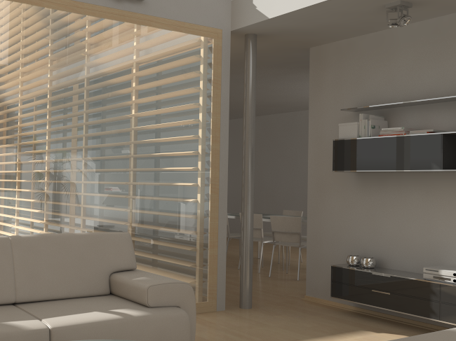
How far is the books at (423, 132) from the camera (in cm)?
525.8
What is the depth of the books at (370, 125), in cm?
580.6
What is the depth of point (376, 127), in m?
5.726
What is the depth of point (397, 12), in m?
4.959
